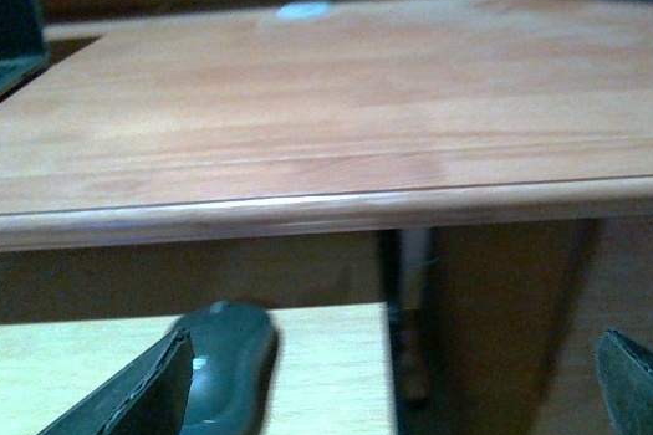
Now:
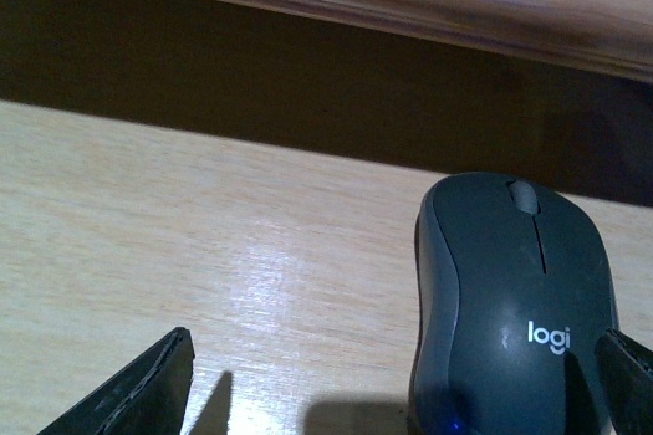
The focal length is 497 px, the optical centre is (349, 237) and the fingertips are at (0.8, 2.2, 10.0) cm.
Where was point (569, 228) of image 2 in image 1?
[236, 315]
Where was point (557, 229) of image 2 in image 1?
[228, 316]
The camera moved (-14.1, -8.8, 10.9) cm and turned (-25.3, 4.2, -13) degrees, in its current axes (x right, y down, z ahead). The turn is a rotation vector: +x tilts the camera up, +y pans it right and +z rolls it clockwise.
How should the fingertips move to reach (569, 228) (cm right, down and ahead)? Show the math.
Same point in image 1: (236, 315)
Lens distortion: small
With the camera's turn undone = (236, 315) rotated by (25.3, -4.2, 13) degrees = (202, 58)
Disparity in x = 202 - 569 = -367 px
Pixels from centre = 202 - 349 = -147 px
Depth = (focal length · move right - pixels from centre · move ahead) / disparity = (497 · (-14.1) - (-147) · 10.9) / (-367) = (-7007.7 - (-1602.3)) / (-367) = -5405.4 / (-367) = 14.7 cm
Right of the camera = (x - centre x) · depth / focal length = (569 - 349) · 14.7 / 497 = 6.5 cm
Down from the camera = (y - centre y) · depth / focal length = (228 - 237) · 14.7 / 497 = -0.3 cm
Offset = (right, down, depth) - fingertips = (6.5, -0.3, 14.7) - (0.8, 2.2, 10.0) = (5.7, -2.5, 4.7) cm
Would closing now pinch that exact spot? no
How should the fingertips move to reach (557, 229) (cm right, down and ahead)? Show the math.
Same point in image 1: (228, 316)
Lens distortion: small
With the camera's turn undone = (228, 316) rotated by (25.3, -4.2, 13) degrees = (193, 57)
Disparity in x = 193 - 557 = -364 px
Pixels from centre = 193 - 349 = -156 px
Depth = (focal length · move right - pixels from centre · move ahead) / disparity = (497 · (-14.1) - (-156) · 10.9) / (-364) = (-7007.7 - (-1700.4)) / (-364) = -5307.3 / (-364) = 14.6 cm
Right of the camera = (x - centre x) · depth / focal length = (557 - 349) · 14.6 / 497 = 6.1 cm
Down from the camera = (y - centre y) · depth / focal length = (229 - 237) · 14.6 / 497 = -0.2 cm
Offset = (right, down, depth) - fingertips = (6.1, -0.2, 14.6) - (0.8, 2.2, 10.0) = (5.3, -2.4, 4.6) cm
Would closing now pinch that exact spot? no
